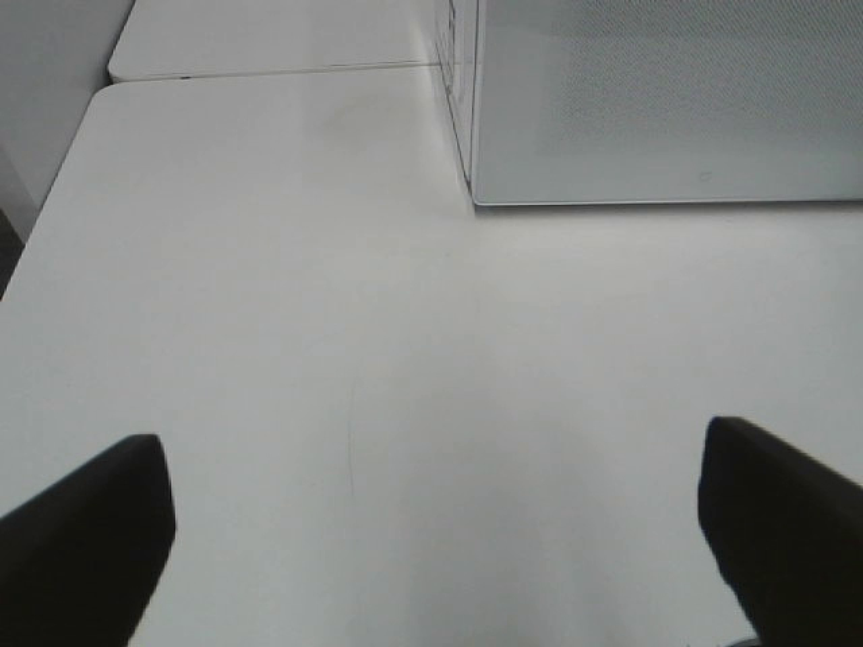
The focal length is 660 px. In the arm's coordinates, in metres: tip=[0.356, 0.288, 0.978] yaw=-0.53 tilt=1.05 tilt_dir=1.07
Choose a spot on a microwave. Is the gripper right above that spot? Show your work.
Microwave: at (588, 101)
Spot straight below the gripper: below the image
Gap right in the image ≈ 0.109 m
Gap up in the image ≈ 0.350 m
Image right, in the arm's axes = (cos(yaw), sin(yaw)) = (cos(-0.53), sin(-0.53)) = (0.863, -0.506)
Image up, in the arm's axes = (-sin(yaw), cos(yaw)) = (0.506, 0.863)
Move = gap right × image right + gap up × image up = 0.109 × (0.863, -0.506) + 0.350 × (0.506, 0.863) = (0.271, 0.247) m
Target = tip + move = (0.356, 0.288) + (0.271, 0.247) = (0.627, 0.535) m
Length of the move = √(0.271² + 0.247²) = 0.367 m
Lined up (within 0.02 m)? 0.367 ≥ 0.02, so no
